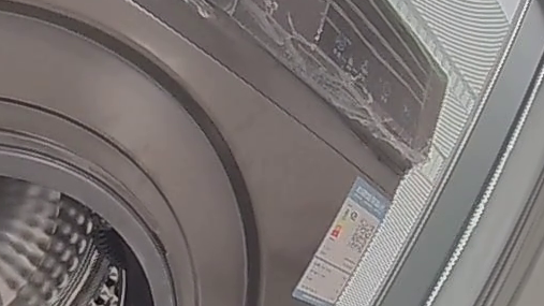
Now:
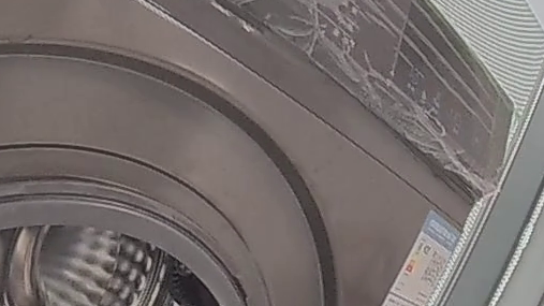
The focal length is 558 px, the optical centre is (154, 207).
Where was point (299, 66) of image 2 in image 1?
[222, 26]
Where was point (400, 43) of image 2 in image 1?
[327, 9]
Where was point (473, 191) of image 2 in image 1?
[402, 160]
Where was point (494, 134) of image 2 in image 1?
[424, 105]
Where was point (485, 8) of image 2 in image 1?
out of view
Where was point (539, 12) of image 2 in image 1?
out of view
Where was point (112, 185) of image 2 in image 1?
[31, 136]
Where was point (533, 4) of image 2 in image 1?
out of view
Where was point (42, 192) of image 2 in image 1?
out of view
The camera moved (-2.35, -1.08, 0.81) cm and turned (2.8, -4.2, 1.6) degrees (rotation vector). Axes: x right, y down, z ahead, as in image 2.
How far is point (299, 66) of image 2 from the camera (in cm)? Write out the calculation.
Same point in image 1: (222, 26)
Lens distortion: too large to triangulate
Depth by eye ≈ 30.8 cm
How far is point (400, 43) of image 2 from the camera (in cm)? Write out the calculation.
Same point in image 1: (327, 9)
Lens distortion: too large to triangulate
Depth by eye ≈ 33.9 cm
